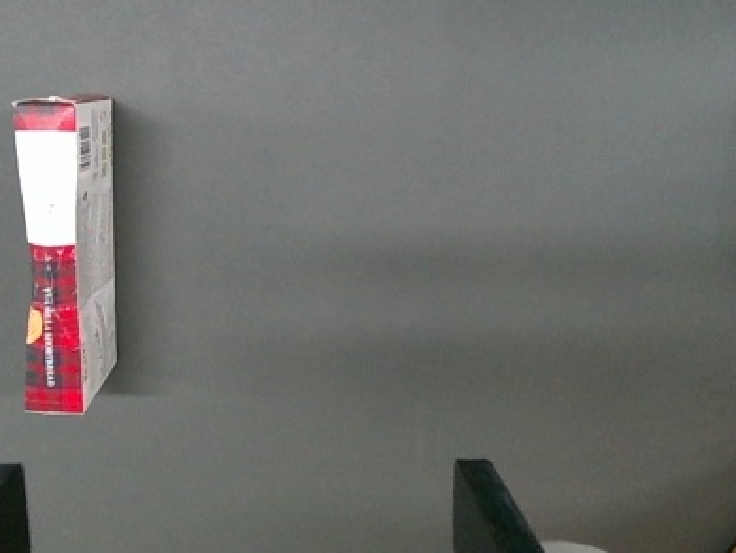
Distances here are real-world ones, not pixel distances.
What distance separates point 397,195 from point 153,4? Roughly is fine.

219 mm

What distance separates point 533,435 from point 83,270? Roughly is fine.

367 mm

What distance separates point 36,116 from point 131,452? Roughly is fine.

279 mm

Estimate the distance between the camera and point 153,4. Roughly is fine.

486 mm

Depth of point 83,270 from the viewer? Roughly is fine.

451 mm

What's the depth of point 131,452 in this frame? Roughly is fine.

567 mm

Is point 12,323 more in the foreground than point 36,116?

no

